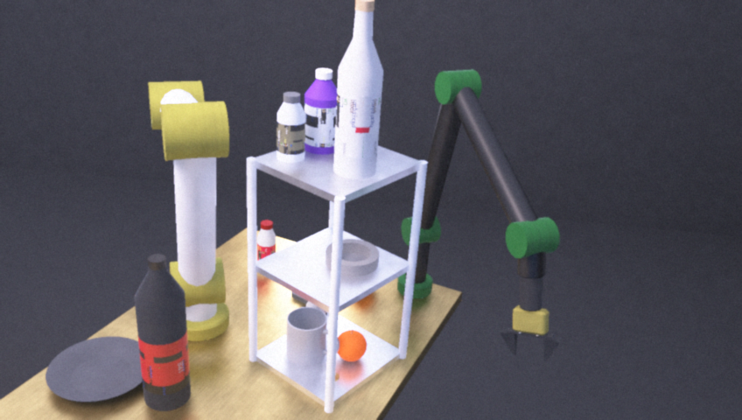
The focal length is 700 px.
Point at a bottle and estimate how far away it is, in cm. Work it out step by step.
Position in the image: (163, 338)
Opposite edges: (137, 334), (186, 330)
Size in the image = √((186 - 137)² + (334 - 330)²) = 49 px
Physical size ≈ 8.5 cm
Depth = focal length × physical size / size in the image = 700 × 8.5 / 49 = 121.4 cm
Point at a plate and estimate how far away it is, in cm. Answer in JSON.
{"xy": [95, 369], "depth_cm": 141.7}
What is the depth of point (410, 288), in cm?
143.8
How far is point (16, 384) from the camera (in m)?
2.699
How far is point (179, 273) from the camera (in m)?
1.481
